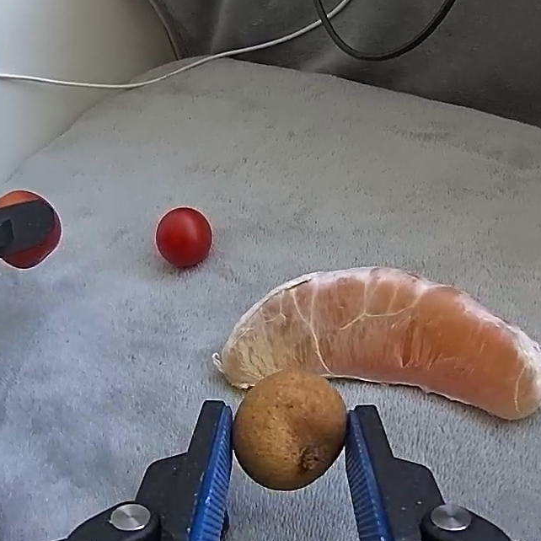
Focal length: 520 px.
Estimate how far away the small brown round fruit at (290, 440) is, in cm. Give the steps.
Real size ≈ 2.8 cm
Edge pixels: (290, 370), (290, 490)
Size in the image = 490 - 370 = 120 px
Depth = focal length × real size / size in the image = 520 × 2.8 / 120 = 12.1 cm
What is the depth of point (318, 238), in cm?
21.6
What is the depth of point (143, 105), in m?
0.329
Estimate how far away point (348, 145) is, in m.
0.250
